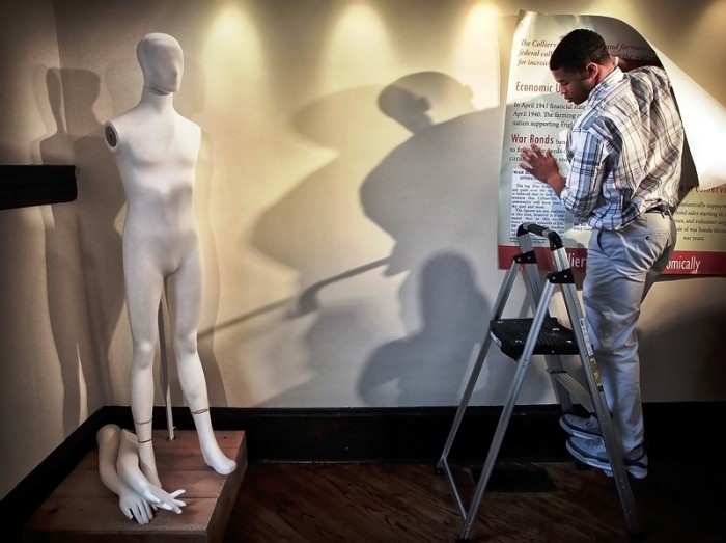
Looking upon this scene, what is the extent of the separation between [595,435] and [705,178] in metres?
1.13

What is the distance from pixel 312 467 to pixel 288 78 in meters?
1.64

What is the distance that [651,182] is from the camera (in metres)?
1.97

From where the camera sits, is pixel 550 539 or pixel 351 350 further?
pixel 351 350

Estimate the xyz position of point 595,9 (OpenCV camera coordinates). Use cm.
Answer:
(92, -103, 211)

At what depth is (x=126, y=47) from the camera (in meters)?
2.05

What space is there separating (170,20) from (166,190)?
2.50 ft

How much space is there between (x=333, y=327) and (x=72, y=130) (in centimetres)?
130

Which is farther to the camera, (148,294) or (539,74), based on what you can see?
(539,74)

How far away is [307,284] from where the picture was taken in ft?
7.41

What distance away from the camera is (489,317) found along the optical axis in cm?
234

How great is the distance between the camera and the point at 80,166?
7.00 feet

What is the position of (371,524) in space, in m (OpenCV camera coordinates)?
(0.03, 0.95, 2.01)

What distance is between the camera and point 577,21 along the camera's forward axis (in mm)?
2098

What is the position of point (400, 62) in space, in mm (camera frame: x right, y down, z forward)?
(149, -820, 2109)

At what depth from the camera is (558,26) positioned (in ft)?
6.88

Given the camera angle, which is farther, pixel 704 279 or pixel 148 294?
pixel 704 279

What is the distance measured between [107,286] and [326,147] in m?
1.07

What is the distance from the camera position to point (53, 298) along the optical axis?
2.02m

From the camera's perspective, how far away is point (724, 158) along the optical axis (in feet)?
7.01

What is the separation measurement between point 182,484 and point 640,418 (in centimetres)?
174
